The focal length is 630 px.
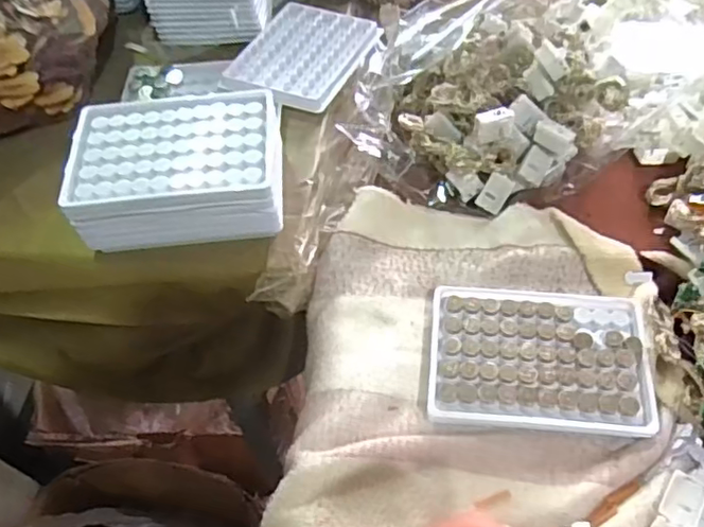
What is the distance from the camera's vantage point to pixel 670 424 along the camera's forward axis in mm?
346

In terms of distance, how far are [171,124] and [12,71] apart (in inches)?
5.00

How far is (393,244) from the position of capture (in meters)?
0.46

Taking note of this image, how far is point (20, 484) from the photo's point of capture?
823 millimetres

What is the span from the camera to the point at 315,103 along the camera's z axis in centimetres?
50.0

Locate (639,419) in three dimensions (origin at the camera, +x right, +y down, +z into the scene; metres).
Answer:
(0.166, 0.090, 0.350)

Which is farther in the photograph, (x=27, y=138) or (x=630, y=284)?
(x=27, y=138)

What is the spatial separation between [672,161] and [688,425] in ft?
0.78

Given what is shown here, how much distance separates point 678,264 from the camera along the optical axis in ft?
1.39

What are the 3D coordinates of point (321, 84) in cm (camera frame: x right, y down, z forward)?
(-2.3, -13.7, 51.4)

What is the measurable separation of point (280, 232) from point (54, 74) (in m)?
0.22

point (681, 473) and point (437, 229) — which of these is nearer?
point (681, 473)

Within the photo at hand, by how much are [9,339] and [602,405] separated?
506 millimetres

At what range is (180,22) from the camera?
0.57 meters

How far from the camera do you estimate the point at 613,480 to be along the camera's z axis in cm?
33.0

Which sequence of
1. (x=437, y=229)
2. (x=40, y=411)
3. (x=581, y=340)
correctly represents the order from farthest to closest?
1. (x=40, y=411)
2. (x=437, y=229)
3. (x=581, y=340)

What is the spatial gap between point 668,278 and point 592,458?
139 mm

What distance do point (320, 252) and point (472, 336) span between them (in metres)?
0.13

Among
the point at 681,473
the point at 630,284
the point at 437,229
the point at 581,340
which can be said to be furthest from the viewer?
the point at 437,229

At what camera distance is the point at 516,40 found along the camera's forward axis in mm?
505

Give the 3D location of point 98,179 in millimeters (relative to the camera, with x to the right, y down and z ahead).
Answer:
(-160, -51, 407)

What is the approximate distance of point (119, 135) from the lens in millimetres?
434

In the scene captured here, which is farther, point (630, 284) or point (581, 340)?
point (630, 284)
